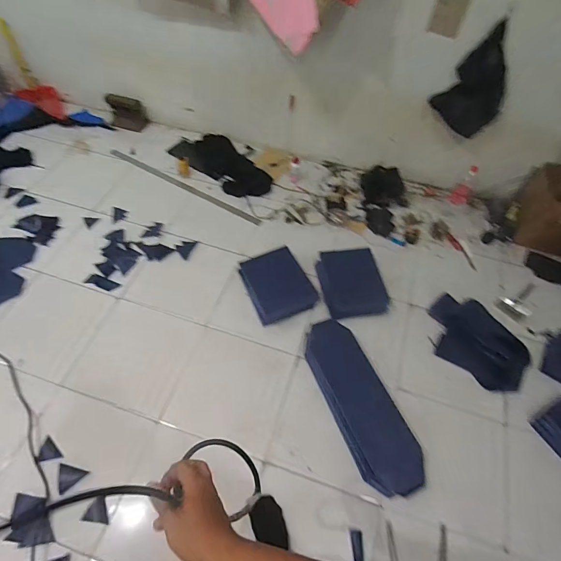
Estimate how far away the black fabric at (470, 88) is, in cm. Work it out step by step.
Edge pixels: (508, 19), (429, 106)
True size ≈ 47.5 cm
Size in pixels = √((508 − 429)² + (106 − 19)²) = 118 px
Focal length ≈ 360 px
Distance = focal length × true size ÷ size in pixels = 360 × 47.5 ÷ 118 = 144.9 cm
